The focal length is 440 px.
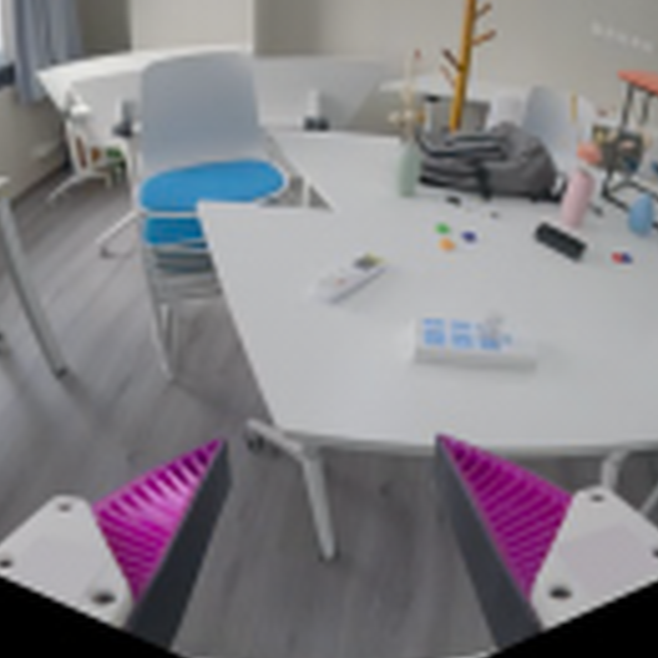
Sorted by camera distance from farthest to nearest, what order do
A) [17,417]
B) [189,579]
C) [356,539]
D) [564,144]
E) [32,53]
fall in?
[32,53]
[564,144]
[17,417]
[356,539]
[189,579]

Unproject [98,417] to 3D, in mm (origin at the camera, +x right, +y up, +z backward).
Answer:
(-864, -356, -1492)

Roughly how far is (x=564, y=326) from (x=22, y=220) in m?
3.264

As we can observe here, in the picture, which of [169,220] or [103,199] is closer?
[169,220]

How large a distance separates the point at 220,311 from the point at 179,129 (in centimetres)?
88.1

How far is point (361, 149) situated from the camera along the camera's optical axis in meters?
1.440

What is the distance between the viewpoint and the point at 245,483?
1.377 metres

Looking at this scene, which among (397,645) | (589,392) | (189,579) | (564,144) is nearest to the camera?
(189,579)

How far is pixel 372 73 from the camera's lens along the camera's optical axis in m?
1.811

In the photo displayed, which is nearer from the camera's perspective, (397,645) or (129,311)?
(397,645)

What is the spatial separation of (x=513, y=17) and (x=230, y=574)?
352.5 centimetres

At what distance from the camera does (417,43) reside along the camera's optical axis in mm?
2609

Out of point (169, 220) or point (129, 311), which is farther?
point (129, 311)

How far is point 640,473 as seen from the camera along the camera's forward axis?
4.407 feet

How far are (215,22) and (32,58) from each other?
1.371 m

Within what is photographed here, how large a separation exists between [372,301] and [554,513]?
0.711m

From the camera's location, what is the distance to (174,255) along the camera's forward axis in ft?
4.273

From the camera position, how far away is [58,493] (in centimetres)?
122.2

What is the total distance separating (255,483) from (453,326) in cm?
95.4

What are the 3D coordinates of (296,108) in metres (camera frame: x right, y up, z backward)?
(-0.160, 1.036, -1.913)

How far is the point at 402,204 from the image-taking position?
111.1 centimetres

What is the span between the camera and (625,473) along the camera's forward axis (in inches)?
53.42

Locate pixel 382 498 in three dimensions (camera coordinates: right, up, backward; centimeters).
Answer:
(16.9, -55.5, -136.2)
